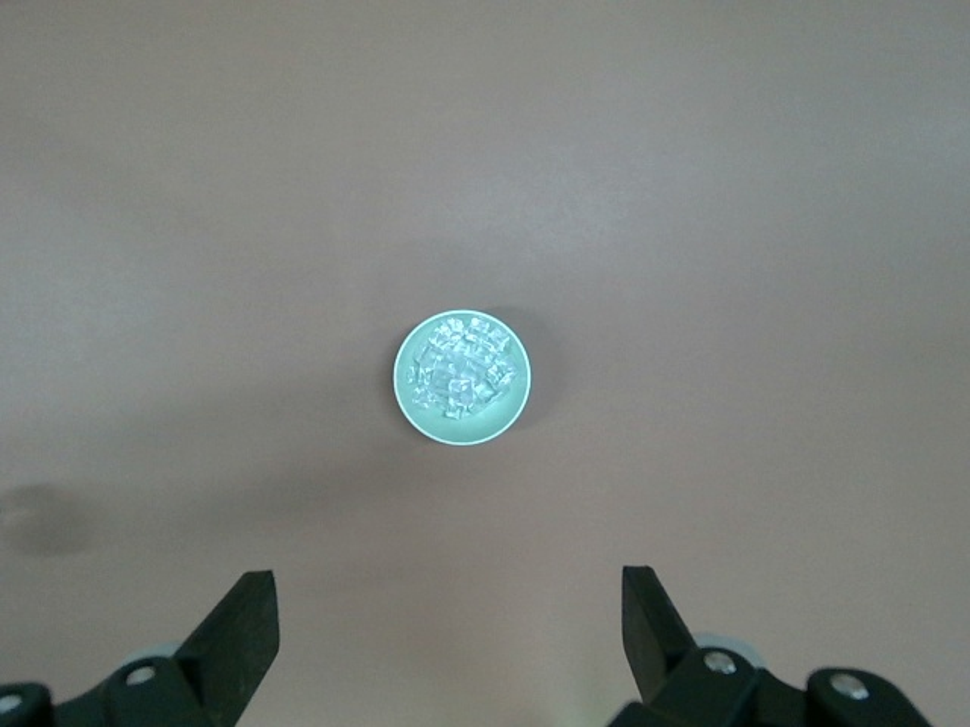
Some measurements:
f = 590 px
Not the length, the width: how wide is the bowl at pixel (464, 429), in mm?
about 137 millimetres

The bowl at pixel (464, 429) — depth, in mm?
about 603 millimetres

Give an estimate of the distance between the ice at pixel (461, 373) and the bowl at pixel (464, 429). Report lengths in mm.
about 58 millimetres

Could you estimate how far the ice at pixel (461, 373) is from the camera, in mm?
about 599 millimetres

